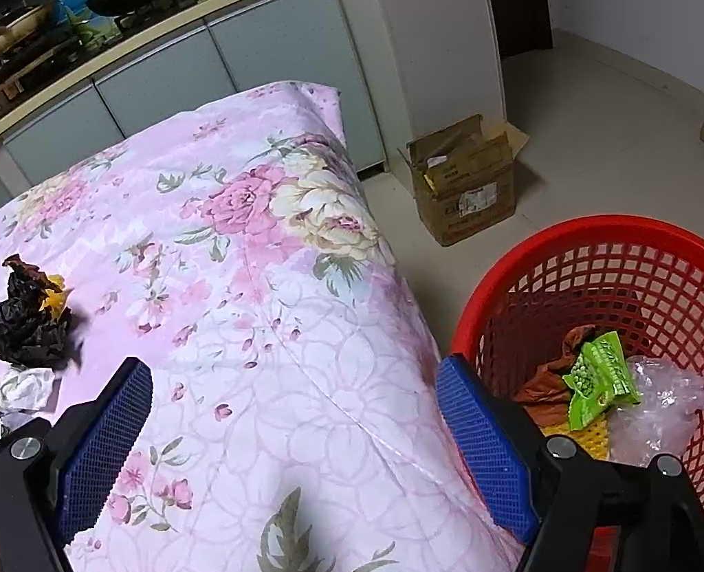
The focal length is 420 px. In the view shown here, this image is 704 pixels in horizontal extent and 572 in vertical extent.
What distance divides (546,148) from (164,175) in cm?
136.9

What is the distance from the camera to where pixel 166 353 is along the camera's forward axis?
22.7 centimetres

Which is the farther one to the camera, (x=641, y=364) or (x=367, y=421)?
(x=641, y=364)

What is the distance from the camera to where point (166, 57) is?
3.131 feet

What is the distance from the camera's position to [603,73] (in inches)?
63.70

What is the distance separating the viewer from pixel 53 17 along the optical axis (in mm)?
935

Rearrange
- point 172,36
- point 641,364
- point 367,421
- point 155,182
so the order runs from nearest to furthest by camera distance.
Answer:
point 367,421 → point 641,364 → point 155,182 → point 172,36

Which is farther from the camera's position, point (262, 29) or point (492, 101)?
point (492, 101)

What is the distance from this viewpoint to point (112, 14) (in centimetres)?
98.0

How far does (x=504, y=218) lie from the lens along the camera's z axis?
1.182 meters

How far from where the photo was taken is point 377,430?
171 millimetres

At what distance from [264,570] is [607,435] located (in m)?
0.217

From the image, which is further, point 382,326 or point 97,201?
point 97,201

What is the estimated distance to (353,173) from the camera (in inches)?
15.25

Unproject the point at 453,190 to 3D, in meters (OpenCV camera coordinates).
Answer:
(0.266, -0.241, 1.057)

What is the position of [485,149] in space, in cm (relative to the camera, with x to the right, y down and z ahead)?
(35.2, -34.3, 101.9)

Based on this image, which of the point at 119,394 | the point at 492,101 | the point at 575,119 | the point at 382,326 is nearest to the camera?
the point at 119,394

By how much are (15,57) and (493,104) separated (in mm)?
1500

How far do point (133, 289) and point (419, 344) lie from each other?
20.1 cm

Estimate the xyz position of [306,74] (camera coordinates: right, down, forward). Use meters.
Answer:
(-0.122, -0.622, 1.136)

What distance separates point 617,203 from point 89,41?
6.448 feet

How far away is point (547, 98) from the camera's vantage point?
61.77 inches

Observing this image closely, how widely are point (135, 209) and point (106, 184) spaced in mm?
111
